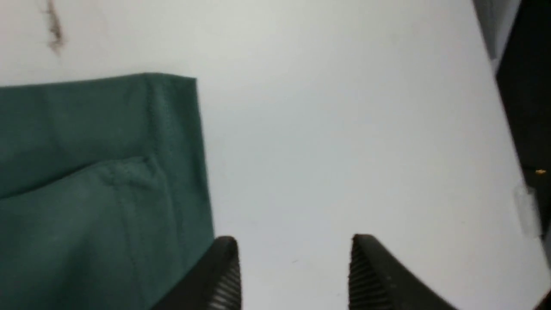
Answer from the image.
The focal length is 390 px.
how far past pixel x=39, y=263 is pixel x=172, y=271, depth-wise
27 mm
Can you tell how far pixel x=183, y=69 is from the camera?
172 mm
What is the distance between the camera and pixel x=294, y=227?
215 mm
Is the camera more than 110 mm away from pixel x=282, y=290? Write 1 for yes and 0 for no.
1
